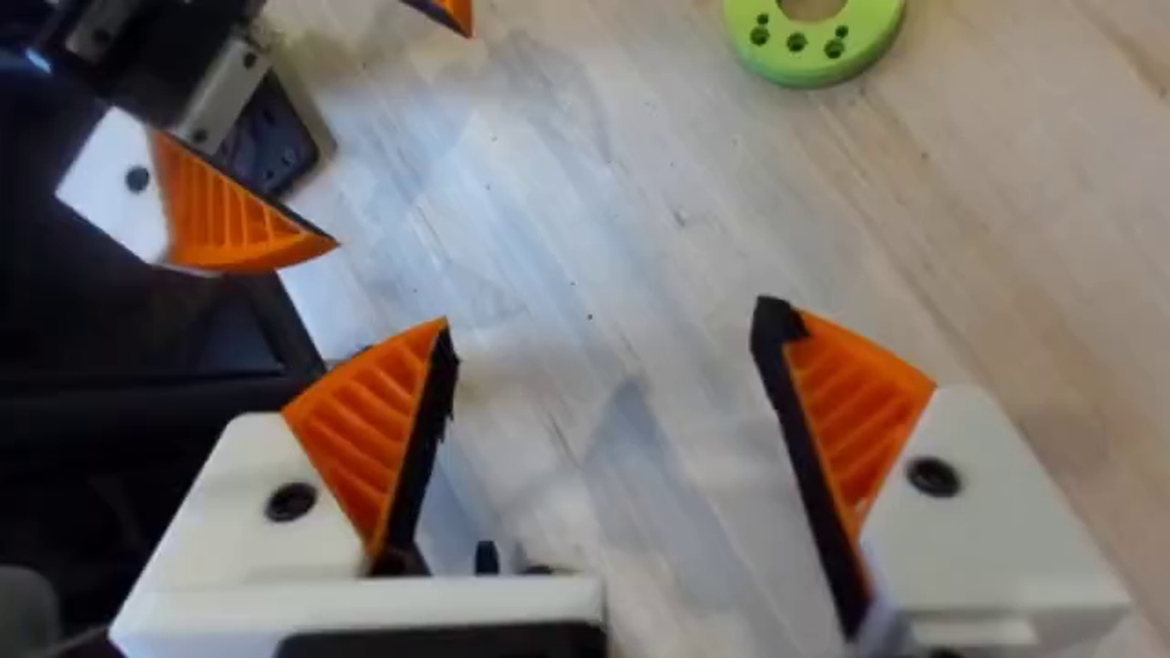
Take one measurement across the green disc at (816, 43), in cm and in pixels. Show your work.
Physical size ≈ 7.9 cm
Endpoints: (732, 43), (889, 43)
Size in pixels = 889 − 732 = 157 px
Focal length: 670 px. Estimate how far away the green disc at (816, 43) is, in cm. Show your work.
Depth = focal length × physical size ÷ size in pixels = 670 × 7.9 ÷ 157 = 33.7 cm
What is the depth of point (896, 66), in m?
0.353
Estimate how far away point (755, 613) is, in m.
0.347
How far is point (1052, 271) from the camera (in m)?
0.324
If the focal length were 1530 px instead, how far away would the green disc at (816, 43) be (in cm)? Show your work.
Depth = focal length × physical size ÷ size in pixels = 1530 × 7.9 ÷ 157 = 77.0 cm
